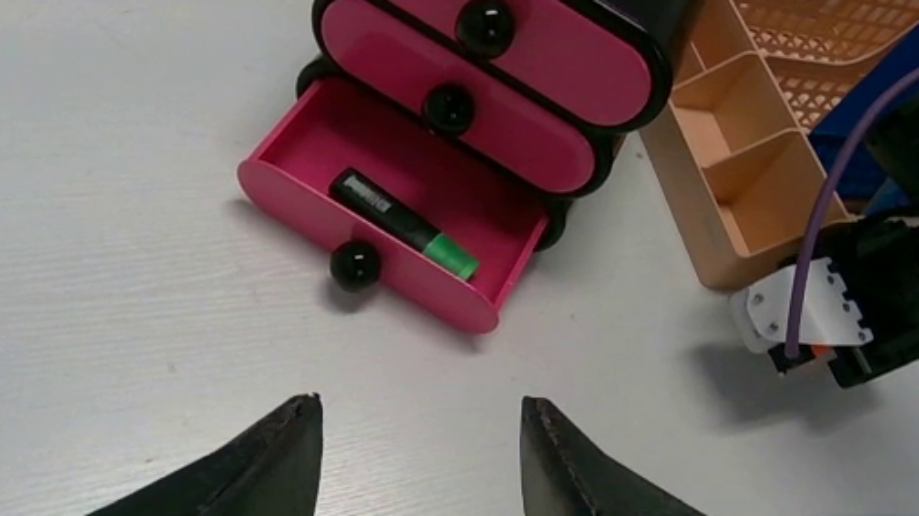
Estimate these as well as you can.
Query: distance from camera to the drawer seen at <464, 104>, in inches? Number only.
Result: 15.8
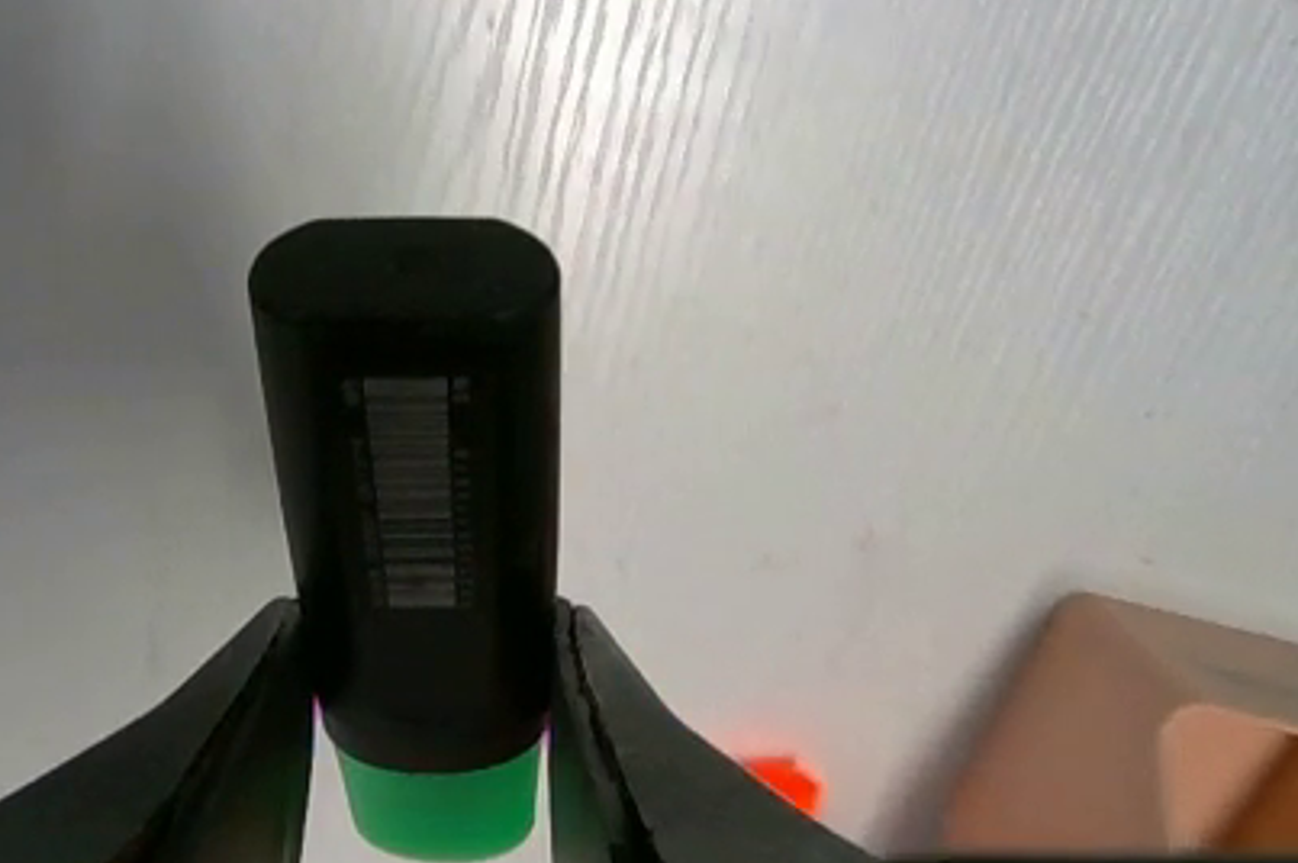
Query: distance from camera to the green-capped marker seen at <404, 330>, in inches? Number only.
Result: 3.8
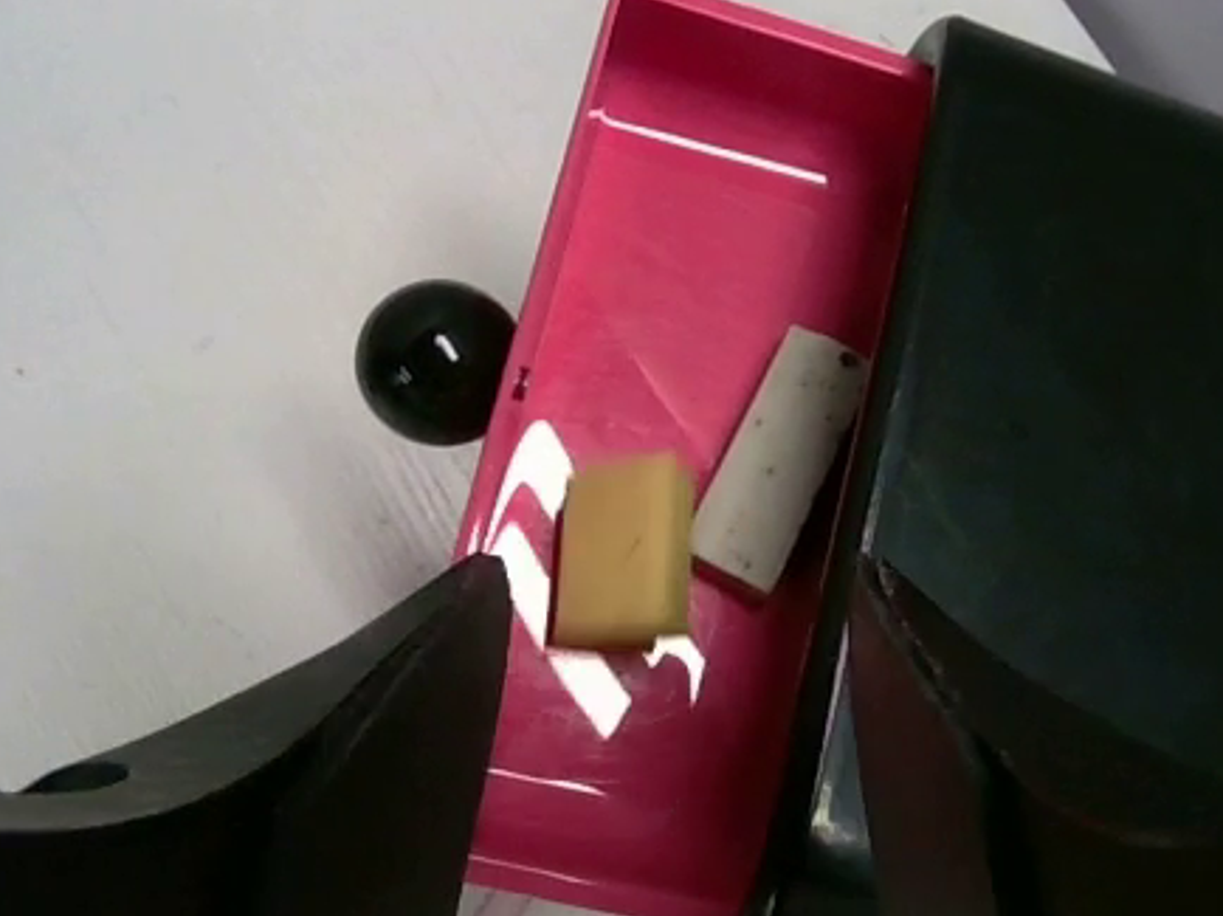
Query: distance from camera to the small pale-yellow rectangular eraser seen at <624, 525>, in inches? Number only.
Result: 8.0
